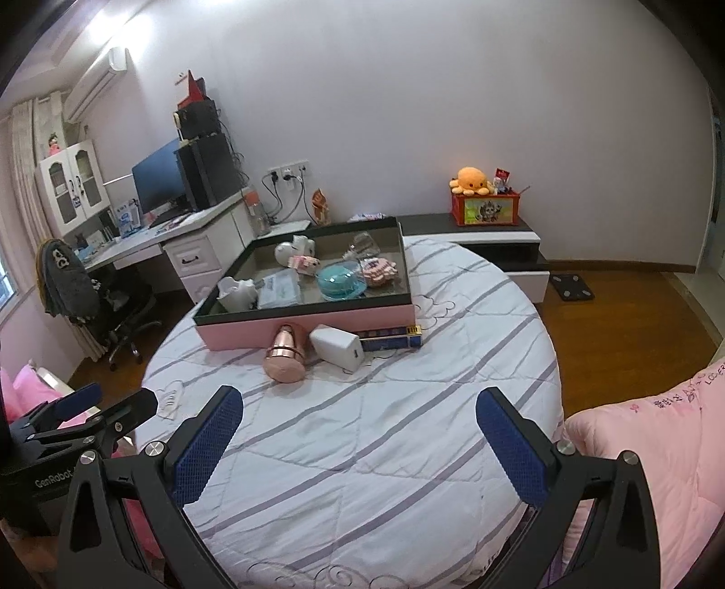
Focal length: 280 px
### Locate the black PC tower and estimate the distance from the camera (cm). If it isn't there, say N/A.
(209, 170), 111.4 cm

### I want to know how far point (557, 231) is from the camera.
It's roughly 135.1 cm from the lens.

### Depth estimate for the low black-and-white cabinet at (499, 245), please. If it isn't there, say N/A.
That's 111.5 cm.

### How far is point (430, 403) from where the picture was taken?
23.8 cm from the camera.

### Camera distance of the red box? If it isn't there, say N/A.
117.3 cm from the camera.

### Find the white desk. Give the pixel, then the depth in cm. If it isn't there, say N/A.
(190, 227), 105.0 cm

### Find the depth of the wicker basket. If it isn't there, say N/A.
N/A

